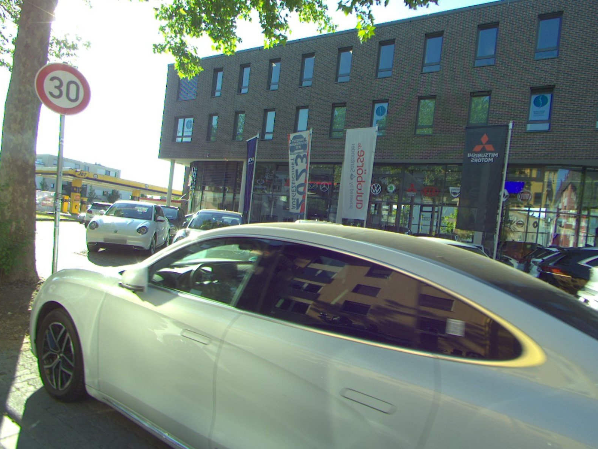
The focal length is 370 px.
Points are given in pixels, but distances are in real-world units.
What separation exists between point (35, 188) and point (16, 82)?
126 cm

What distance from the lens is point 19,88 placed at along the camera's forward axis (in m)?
4.96

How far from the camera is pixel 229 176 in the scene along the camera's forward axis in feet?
88.2

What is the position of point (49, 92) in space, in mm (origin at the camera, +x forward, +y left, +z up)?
(4395, 3001, 1516)

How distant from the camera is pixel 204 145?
27.2 m

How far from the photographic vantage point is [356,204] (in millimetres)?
17029

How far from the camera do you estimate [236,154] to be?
25.6m

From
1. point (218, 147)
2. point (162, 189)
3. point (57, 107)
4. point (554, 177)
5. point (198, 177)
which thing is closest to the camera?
point (57, 107)

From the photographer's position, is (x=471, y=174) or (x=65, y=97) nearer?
(x=65, y=97)

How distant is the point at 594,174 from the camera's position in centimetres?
1892

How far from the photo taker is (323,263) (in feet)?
5.86

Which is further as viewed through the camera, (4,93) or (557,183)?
(557,183)

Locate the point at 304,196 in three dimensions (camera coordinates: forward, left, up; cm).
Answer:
(1836, -27, 133)

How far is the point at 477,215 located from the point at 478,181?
1.27 m

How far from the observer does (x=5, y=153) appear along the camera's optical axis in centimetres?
493

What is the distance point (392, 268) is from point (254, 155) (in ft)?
62.4

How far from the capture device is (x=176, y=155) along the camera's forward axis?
28600mm

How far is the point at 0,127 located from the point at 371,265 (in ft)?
18.1

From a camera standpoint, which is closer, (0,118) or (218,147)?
(0,118)

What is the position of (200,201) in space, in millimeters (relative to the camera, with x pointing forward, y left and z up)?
(32755, 8833, 1925)

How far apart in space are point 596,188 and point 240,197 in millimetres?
21144

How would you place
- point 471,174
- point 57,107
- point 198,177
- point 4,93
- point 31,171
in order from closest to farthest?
point 57,107 < point 4,93 < point 31,171 < point 471,174 < point 198,177

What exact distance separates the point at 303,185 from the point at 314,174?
9.64 metres
